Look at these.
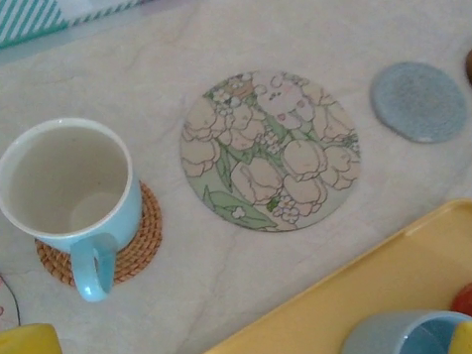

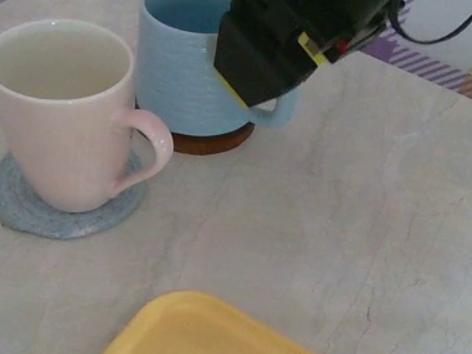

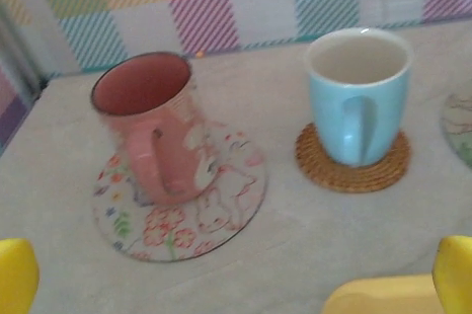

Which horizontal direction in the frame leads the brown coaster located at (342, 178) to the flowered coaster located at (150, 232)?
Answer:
left
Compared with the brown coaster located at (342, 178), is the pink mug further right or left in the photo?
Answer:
left
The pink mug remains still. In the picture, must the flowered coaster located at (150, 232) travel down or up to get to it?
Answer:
up
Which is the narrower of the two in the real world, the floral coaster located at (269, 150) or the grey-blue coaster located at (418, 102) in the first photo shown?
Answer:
the grey-blue coaster
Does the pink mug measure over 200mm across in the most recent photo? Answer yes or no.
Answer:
no
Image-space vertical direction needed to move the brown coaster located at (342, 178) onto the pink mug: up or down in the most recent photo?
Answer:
up
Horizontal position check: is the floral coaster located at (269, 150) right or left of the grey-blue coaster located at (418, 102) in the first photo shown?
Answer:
left
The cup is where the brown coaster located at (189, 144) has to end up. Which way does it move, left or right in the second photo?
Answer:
left
